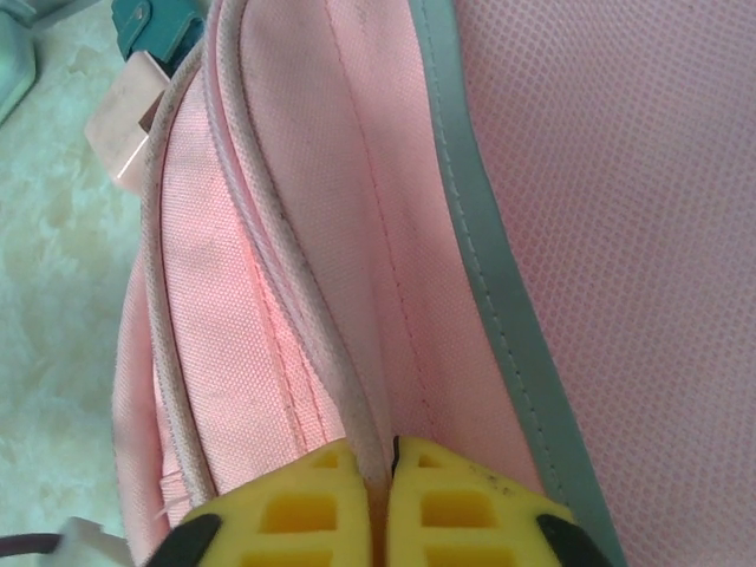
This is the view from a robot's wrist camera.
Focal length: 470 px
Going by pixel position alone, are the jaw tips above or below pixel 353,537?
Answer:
Above.
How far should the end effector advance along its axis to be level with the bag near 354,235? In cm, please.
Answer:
2.0 centimeters.
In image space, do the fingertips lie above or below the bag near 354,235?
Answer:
Below.
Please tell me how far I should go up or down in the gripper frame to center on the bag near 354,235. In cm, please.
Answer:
4.1 centimeters up.
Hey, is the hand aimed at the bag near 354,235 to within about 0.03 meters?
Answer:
Nope.
